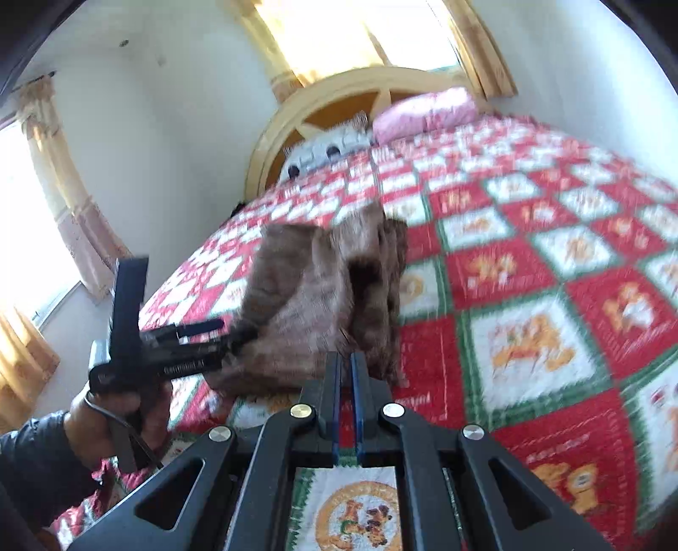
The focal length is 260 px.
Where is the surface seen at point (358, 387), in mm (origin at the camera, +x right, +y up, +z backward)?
(6, -35, -90)

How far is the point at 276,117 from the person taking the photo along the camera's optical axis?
145.0 centimetres

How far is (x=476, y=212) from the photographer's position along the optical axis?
0.30 m

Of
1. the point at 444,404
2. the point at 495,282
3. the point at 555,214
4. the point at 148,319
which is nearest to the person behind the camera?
the point at 444,404

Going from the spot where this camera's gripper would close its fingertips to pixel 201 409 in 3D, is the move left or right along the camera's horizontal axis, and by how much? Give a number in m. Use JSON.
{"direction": "left", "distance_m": 0.143}

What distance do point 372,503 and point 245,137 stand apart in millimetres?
2104

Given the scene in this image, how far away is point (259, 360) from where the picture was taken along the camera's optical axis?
0.19m

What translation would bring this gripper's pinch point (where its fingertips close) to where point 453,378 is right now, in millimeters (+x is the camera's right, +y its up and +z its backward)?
(64, -15, -7)

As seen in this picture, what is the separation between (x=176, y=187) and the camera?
1728 millimetres

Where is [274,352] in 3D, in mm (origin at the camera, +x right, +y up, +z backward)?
(-53, -49, -196)

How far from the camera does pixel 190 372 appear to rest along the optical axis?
0.544ft

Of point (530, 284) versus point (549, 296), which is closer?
point (549, 296)

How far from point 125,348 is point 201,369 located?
2.51 inches

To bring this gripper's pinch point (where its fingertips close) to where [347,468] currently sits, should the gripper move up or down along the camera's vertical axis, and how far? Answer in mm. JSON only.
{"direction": "down", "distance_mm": 56}

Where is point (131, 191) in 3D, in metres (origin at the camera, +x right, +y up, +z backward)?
(-1.529, 0.719, -1.312)

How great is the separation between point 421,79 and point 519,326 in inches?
66.36

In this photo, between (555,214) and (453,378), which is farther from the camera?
(555,214)

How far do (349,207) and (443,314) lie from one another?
14.86 inches

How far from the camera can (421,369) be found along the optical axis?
152 mm

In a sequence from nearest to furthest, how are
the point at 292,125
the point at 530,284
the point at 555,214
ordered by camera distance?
the point at 530,284
the point at 555,214
the point at 292,125

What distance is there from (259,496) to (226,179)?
223.0 centimetres

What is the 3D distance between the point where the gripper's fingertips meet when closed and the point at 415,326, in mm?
76

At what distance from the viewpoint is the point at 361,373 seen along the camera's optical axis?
0.325 feet

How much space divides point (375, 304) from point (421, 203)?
269mm

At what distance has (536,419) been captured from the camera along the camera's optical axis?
0.298 ft

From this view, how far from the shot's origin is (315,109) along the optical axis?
1.39 m

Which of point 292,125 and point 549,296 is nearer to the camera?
point 549,296
